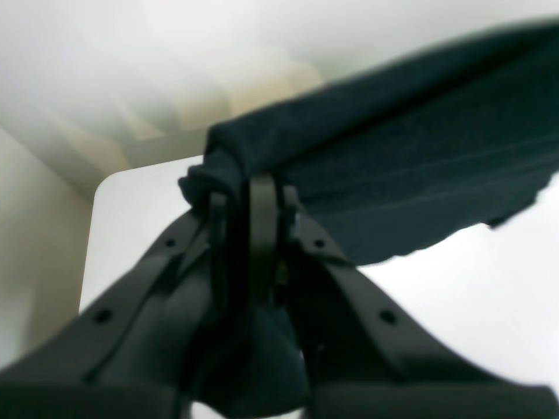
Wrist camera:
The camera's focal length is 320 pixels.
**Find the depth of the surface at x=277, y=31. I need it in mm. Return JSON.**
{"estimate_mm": 481}

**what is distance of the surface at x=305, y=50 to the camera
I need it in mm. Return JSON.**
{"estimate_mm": 513}

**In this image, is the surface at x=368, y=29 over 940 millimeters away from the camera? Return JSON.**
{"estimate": false}

